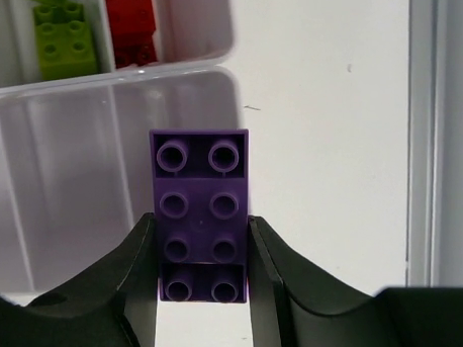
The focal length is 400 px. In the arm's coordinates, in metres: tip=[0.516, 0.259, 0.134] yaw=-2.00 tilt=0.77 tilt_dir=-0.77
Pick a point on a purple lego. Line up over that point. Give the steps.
Purple lego: at (200, 183)
Going straight down, the gripper lands at: (204, 223)
Offset right in the picture ≈ -0.008 m
Offset up in the picture ≈ 0.020 m
Picture right, in the arm's axes = (cos(yaw), sin(yaw)) = (cos(-2.00), sin(-2.00)) = (-0.416, -0.909)
Picture up, in the arm's axes = (-sin(yaw), cos(yaw)) = (0.909, -0.416)
Move = offset right × picture right + offset up × picture up = -0.008 × (-0.416, -0.909) + 0.020 × (0.909, -0.416) = (0.022, -0.001) m
New position = tip + move = (0.516, 0.259) + (0.022, -0.001) = (0.538, 0.258) m
Length of the move = √(0.022² + (-0.001)²) = 0.022 m
Lined up before the move (within 0.02 m)? 0.022 ≥ 0.02, so no
